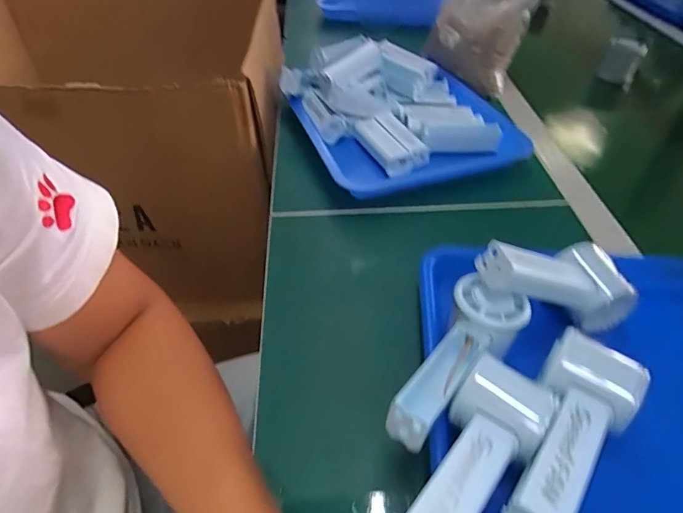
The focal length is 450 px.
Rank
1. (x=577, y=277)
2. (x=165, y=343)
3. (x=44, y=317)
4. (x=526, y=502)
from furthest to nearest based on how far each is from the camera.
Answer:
(x=577, y=277) → (x=165, y=343) → (x=44, y=317) → (x=526, y=502)

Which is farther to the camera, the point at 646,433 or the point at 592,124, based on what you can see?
the point at 592,124

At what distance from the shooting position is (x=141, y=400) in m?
0.301

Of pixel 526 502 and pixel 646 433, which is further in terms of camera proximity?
pixel 646 433

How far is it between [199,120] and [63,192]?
0.299m

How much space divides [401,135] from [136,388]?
1.445 feet

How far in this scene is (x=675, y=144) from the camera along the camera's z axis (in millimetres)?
983

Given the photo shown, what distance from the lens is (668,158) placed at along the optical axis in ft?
3.424

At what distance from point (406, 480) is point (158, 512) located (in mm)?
259

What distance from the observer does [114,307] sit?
1.070ft

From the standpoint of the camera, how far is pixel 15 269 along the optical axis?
262 mm

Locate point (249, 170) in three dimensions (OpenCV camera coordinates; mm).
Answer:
(-120, -112, 587)

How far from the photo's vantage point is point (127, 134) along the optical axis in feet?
2.004

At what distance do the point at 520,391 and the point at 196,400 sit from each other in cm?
22.1

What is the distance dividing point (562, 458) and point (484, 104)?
0.503 m

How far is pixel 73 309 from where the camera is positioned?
0.294 metres

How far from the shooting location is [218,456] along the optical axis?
0.921ft

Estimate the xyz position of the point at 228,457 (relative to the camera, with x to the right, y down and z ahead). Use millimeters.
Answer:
(-70, 125, 283)

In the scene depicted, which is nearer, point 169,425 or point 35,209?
point 35,209

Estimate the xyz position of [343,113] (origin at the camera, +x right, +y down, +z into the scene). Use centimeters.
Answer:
(0.3, -19.1, 60.8)

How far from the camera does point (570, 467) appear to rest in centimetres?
27.3

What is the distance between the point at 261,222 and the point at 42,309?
0.365 meters

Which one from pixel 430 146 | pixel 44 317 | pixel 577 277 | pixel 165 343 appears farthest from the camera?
pixel 430 146
